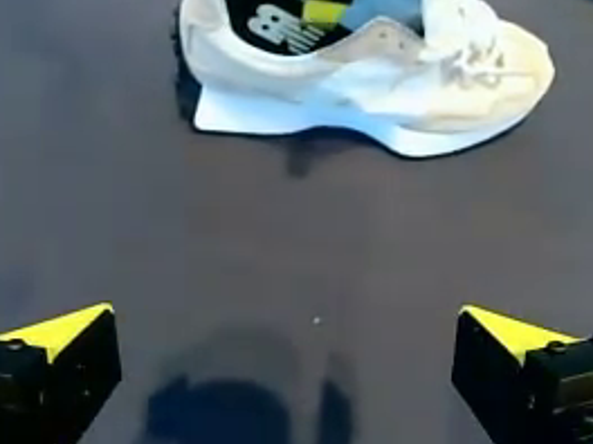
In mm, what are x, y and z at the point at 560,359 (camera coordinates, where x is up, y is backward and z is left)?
(-29, -80, -51)

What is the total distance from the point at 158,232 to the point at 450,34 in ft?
0.75

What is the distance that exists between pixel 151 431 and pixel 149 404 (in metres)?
0.02

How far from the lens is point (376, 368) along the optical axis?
301 mm

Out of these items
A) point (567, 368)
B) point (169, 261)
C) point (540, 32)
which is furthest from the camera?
point (540, 32)

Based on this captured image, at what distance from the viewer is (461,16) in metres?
0.27

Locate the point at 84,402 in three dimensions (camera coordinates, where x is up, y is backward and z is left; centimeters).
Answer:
(-4.0, -8.7, 4.3)

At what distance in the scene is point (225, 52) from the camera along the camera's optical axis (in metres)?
0.26

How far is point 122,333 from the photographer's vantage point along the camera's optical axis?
0.29 m

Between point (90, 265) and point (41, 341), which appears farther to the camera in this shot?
point (90, 265)

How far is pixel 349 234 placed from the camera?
0.33 m

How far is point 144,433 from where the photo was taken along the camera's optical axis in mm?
276

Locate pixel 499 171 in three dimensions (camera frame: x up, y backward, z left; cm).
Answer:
(3.6, -35.0, -16.1)

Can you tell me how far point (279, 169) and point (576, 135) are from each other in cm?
26.8

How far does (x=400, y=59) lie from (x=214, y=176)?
0.495ft

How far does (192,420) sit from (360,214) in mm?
181

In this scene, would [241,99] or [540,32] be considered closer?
[241,99]

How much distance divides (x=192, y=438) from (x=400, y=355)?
5.76 inches

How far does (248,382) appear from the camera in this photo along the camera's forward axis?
0.959 feet

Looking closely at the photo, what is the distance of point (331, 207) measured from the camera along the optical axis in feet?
1.08

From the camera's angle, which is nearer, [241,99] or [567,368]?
[567,368]

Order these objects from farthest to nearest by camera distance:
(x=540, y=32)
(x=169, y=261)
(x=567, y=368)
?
(x=540, y=32) > (x=169, y=261) > (x=567, y=368)

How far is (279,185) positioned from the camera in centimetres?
33.2
